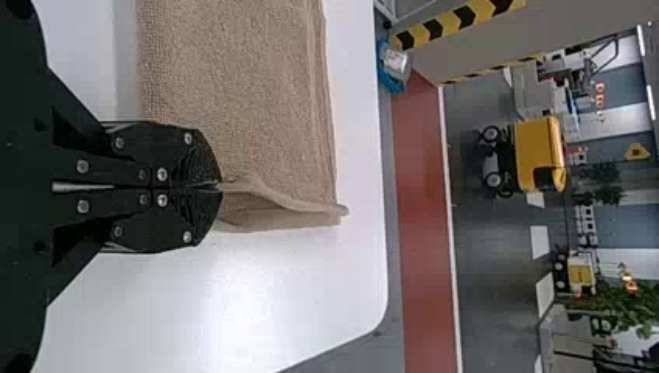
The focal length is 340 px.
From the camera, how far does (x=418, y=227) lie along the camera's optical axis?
7.648ft

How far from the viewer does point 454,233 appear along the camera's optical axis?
113.22 inches

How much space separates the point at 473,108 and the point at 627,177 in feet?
37.676

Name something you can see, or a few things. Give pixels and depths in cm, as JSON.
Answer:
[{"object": "towel", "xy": [241, 94], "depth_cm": 25.5}]

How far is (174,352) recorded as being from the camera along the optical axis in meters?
0.200

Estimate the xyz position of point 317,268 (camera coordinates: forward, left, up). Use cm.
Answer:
(30.3, 1.5, -7.4)

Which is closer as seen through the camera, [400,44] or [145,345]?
[145,345]

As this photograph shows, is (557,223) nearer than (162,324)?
No

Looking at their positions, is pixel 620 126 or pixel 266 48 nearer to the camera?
pixel 266 48

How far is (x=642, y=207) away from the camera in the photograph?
11.497 meters

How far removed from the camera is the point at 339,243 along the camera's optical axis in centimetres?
33.1

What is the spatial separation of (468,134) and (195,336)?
3656 mm

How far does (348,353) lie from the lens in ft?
5.140

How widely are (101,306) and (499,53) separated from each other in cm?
264.5

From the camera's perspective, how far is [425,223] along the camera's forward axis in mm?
2419

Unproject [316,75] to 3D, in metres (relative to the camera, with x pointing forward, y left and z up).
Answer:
(0.325, 0.018, 0.106)

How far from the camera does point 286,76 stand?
29.0 cm

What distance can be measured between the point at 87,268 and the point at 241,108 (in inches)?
5.58
